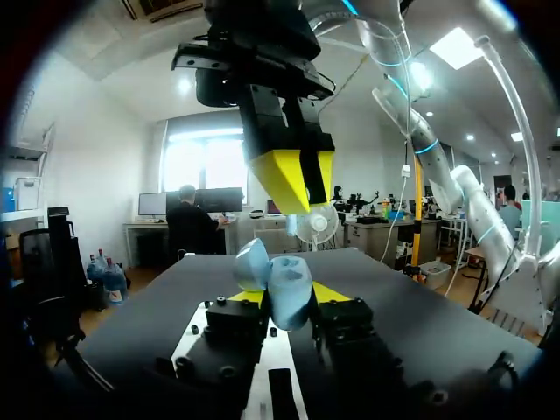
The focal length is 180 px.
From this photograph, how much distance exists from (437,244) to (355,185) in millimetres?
1661

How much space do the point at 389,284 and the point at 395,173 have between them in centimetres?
323.0

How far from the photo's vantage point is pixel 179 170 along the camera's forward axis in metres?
2.704

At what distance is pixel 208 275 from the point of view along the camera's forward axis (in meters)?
0.461

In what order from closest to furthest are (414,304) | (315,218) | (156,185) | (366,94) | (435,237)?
(414,304) → (315,218) → (435,237) → (366,94) → (156,185)

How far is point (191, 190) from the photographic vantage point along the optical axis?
5.107 ft

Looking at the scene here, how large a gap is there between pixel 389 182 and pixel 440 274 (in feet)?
6.975

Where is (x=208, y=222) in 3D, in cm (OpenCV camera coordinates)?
(-71.2, 7.8, 154.6)

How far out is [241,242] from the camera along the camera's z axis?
2.605m

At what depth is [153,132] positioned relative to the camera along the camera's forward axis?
2.472m

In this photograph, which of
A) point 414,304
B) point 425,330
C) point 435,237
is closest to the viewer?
point 425,330

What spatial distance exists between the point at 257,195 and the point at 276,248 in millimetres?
952

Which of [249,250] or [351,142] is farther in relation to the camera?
[351,142]

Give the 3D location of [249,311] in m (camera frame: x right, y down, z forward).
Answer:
(-0.017, 0.043, 0.071)

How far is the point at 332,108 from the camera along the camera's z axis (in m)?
2.762

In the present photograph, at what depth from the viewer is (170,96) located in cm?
188.4

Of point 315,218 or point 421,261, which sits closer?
point 315,218

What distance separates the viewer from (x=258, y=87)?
0.275 feet

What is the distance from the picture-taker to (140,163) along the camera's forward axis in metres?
2.273

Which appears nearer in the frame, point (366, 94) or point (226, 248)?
point (226, 248)

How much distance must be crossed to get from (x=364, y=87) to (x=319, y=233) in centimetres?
233.0

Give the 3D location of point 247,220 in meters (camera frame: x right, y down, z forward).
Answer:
(-0.581, 0.087, 2.576)

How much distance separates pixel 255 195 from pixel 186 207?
1423 mm
